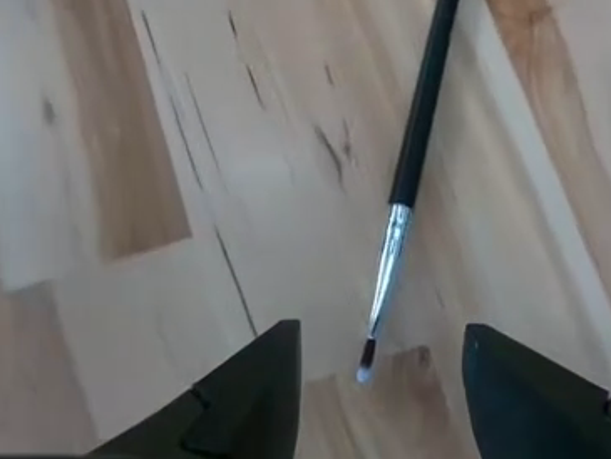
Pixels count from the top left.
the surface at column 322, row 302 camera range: 123 mm
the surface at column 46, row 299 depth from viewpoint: 125 mm
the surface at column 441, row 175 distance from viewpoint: 130 mm
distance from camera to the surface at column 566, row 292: 122 mm
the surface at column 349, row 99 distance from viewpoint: 135 mm
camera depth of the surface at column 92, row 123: 135 mm
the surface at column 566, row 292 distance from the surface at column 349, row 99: 69 mm
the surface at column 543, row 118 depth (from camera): 132 mm
